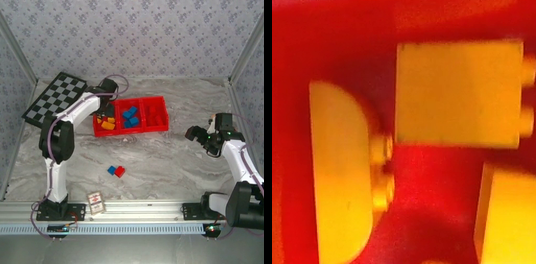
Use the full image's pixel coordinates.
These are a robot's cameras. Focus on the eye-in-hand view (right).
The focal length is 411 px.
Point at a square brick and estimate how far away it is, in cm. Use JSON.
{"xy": [462, 92], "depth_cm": 12.6}
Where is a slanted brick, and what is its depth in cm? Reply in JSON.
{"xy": [527, 224], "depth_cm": 12.6}
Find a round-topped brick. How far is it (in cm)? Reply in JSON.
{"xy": [344, 174], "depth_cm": 13.7}
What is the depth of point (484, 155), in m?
0.156
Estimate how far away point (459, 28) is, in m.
0.131
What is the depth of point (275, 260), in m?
0.113
